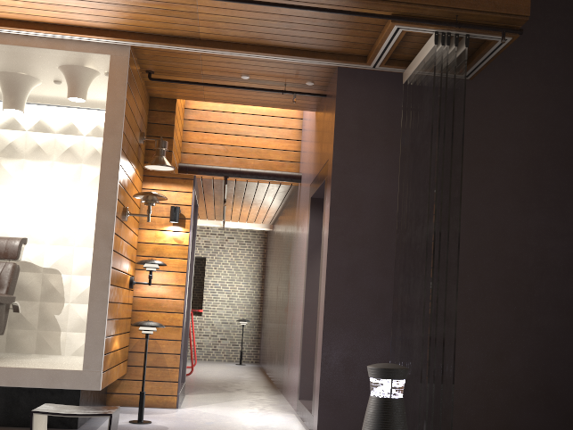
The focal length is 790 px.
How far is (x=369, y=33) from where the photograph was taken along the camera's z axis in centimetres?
583

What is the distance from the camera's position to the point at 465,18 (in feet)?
17.7

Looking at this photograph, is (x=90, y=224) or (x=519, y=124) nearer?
(x=519, y=124)

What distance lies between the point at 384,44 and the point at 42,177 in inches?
149

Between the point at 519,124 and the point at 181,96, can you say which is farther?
the point at 181,96

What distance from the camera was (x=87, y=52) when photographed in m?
6.32

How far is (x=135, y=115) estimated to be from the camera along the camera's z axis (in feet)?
22.9

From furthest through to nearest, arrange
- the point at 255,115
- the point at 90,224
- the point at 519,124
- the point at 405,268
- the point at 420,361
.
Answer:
the point at 255,115, the point at 90,224, the point at 519,124, the point at 405,268, the point at 420,361

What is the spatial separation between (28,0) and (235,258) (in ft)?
34.0

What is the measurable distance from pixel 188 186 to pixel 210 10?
266cm

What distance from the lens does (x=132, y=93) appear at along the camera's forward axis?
671 centimetres

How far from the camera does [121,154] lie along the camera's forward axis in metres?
6.30

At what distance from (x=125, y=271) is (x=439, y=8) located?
11.7 feet

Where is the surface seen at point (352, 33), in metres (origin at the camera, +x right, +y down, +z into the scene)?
(0.49, -1.34, 5.86)

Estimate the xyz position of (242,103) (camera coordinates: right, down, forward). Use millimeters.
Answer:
(-436, -1125, 8019)

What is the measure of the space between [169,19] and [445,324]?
2.95 m

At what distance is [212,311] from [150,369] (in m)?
7.87

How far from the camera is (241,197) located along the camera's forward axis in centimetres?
1078

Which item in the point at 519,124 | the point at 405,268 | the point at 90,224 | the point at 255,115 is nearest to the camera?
the point at 405,268

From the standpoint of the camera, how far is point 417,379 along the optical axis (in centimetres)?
526

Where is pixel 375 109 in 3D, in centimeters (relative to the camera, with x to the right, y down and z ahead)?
(75, -89, 661)

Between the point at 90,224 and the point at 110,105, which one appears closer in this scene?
the point at 110,105

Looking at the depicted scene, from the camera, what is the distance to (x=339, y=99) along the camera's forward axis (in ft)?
21.6
